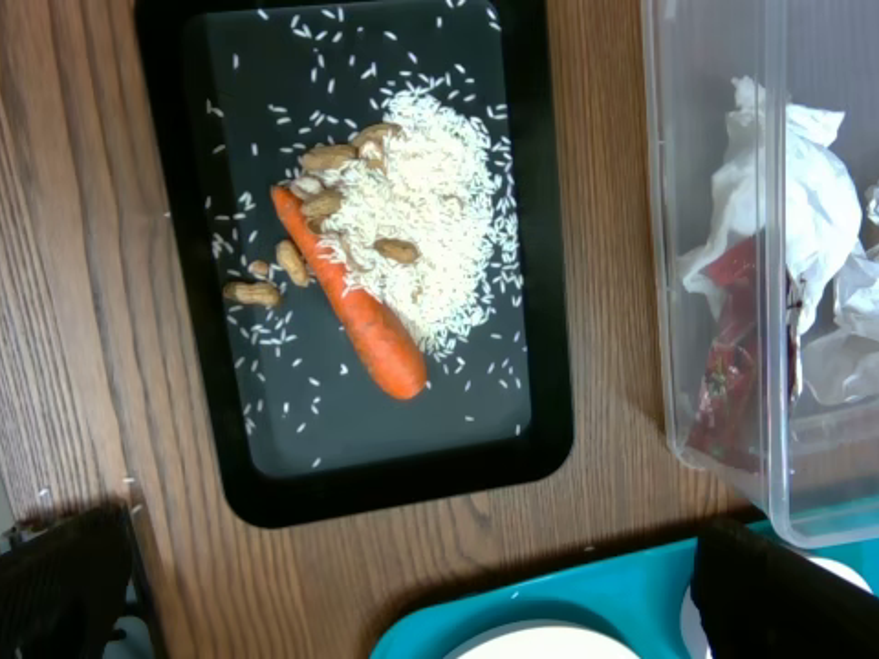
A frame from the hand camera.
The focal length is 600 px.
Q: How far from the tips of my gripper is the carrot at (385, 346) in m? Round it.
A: The carrot at (385, 346) is 0.22 metres away.
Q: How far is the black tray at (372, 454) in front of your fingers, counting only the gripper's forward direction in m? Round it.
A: 0.21 metres in the pointing direction.
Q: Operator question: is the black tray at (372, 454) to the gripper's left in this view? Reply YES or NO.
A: YES
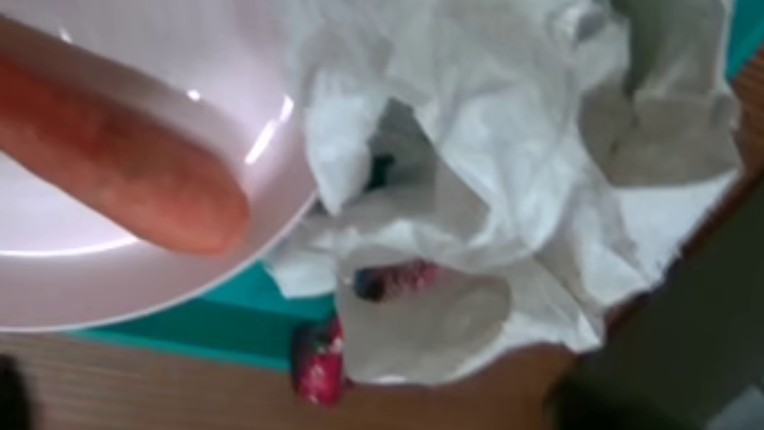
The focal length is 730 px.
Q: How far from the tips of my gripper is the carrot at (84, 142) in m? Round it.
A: The carrot at (84, 142) is 0.12 metres away.
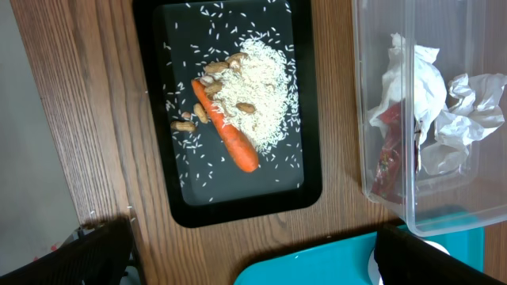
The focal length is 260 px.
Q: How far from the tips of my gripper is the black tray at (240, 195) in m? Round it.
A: The black tray at (240, 195) is 0.25 metres away.
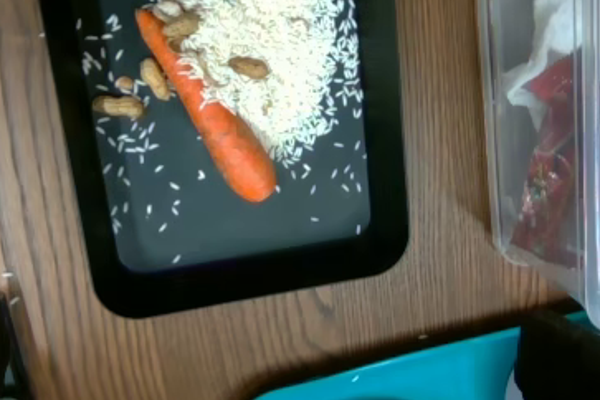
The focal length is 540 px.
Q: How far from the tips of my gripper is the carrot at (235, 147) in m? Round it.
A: The carrot at (235, 147) is 0.22 metres away.
